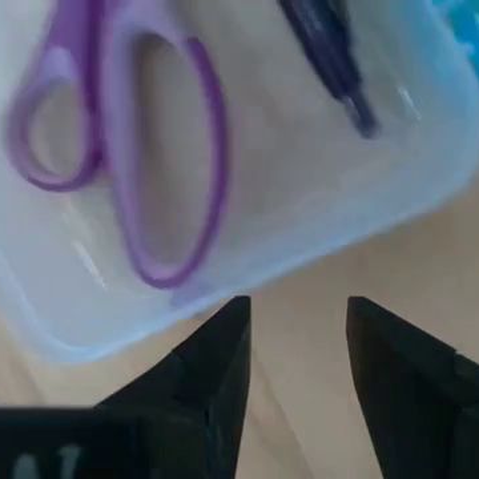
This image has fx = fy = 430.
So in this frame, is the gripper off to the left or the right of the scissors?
right
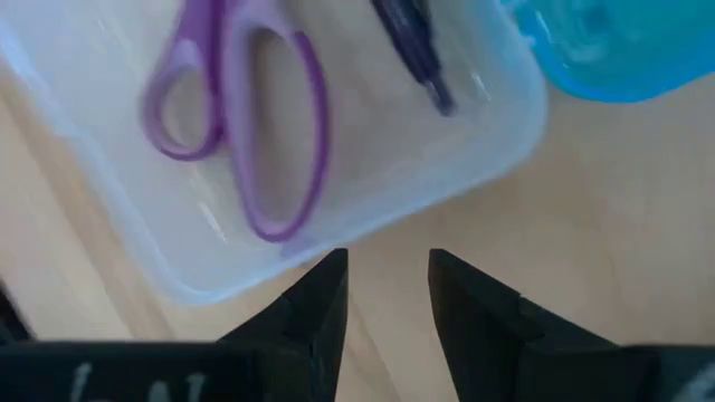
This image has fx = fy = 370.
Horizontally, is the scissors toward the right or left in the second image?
left
